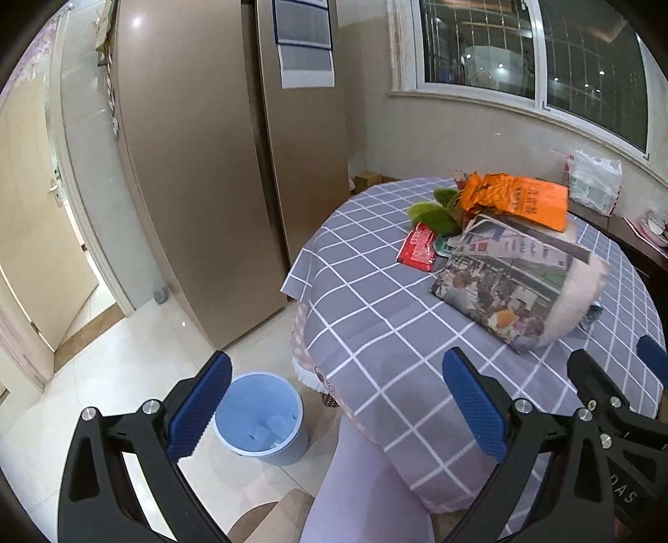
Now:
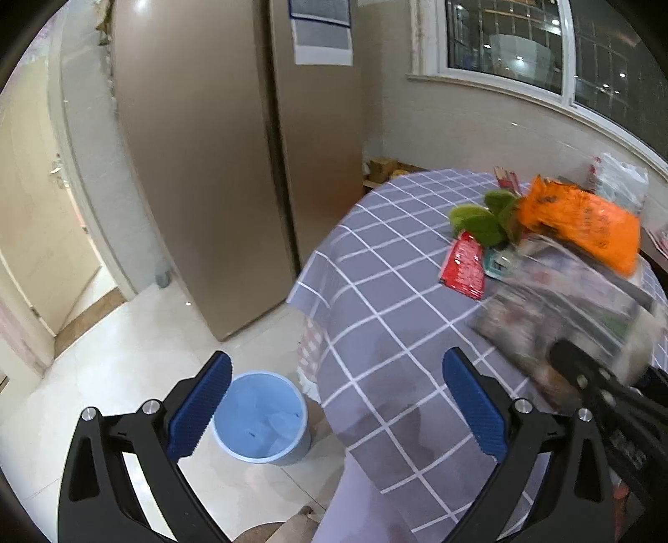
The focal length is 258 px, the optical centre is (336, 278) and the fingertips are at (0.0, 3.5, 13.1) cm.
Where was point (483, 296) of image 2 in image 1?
[433, 269]
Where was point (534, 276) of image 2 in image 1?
[473, 246]
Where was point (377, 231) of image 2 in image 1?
[351, 229]
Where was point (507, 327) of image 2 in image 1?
[454, 287]
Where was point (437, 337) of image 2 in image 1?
[394, 297]
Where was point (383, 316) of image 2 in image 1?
[352, 285]
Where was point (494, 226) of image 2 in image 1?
[446, 217]
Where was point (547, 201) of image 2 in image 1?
[482, 188]
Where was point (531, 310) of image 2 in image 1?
[473, 272]
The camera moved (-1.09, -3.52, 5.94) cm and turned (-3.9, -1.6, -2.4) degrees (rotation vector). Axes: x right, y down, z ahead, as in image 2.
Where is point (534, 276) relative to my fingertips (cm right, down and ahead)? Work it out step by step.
Same point in image 1: (473, 246)
Lens distortion: too large to triangulate
Estimated depth ≈ 13.8 cm
Right of the camera ≈ 13.6 cm
Down from the camera ≈ -0.1 cm
From the fingertips = (right, down, depth) − fingertips = (13.6, -0.1, 13.8) − (0.0, 3.5, 13.1) = (13.6, -3.6, 0.7) cm
Between the fingers? no
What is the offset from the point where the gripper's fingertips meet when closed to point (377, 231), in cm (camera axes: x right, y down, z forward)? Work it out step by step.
Same point in image 1: (351, 229)
Lens distortion: small
Without the rotation = (351, 229) rotated by (3.9, 1.6, 2.4) degrees = (361, 211)
Parallax in y = 211 − 231 = -20 px
Pixels from centre = 211 − 278 = -67 px
Depth = (focal length × move down − pixels from centre × move ahead) ÷ parallax = (258 × (-3.52) − (-67) × 5.94) ÷ (-20) = (-908.16 − (-397.98)) ÷ (-20) = -510.18 ÷ (-20) = 25.5 cm
Right of the camera ≈ 4.2 cm
Down from the camera ≈ -4.8 cm
From the fingertips = (right, down, depth) − fingertips = (4.2, -4.8, 25.5) − (0.0, 3.5, 13.1) = (4.2, -8.3, 12.4) cm
Between the fingers? no
